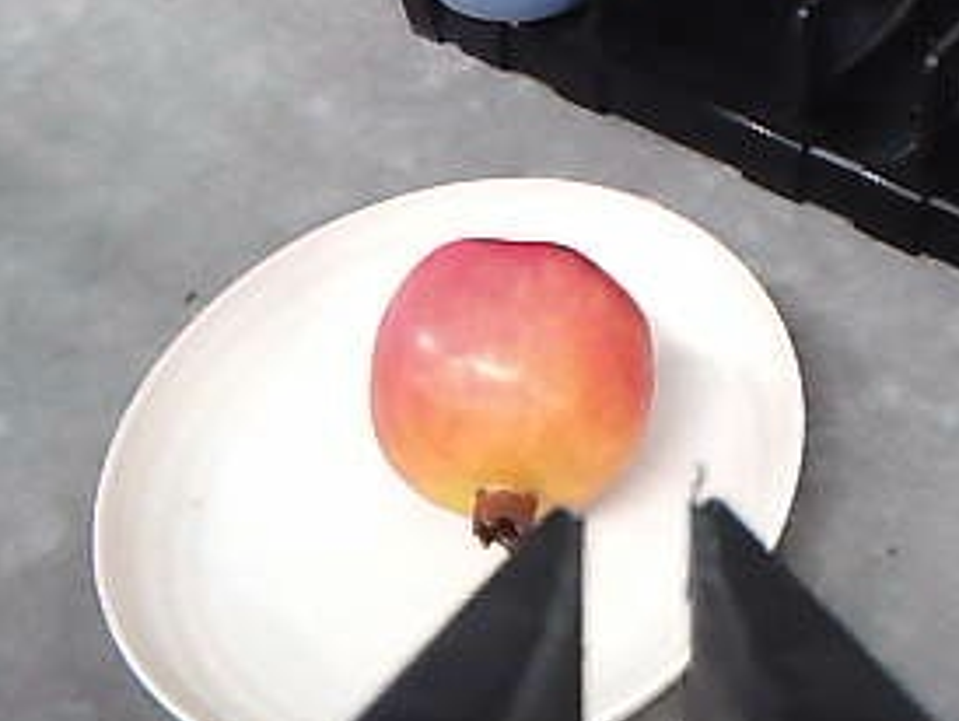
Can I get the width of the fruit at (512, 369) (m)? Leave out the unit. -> 0.079
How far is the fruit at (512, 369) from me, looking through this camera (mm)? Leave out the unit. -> 409
